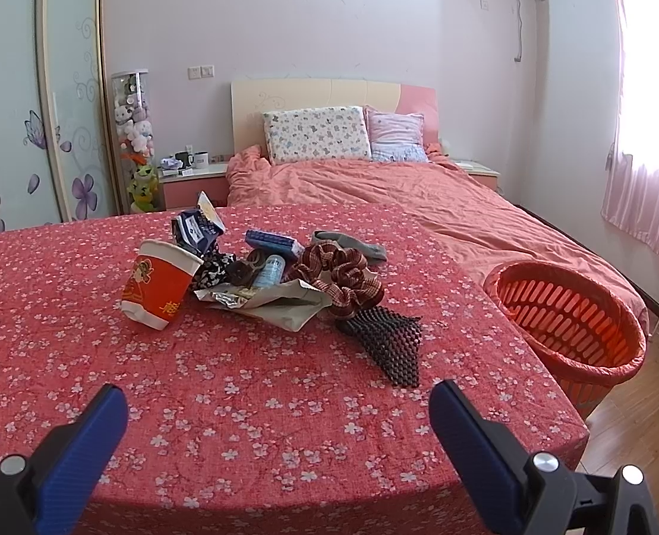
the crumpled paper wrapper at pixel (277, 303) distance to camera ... 13 inches.
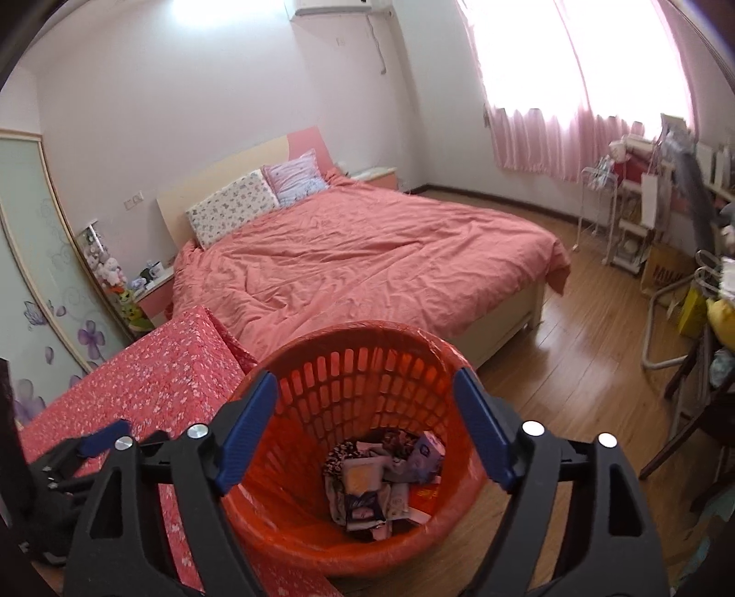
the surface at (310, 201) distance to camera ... 74 inches.
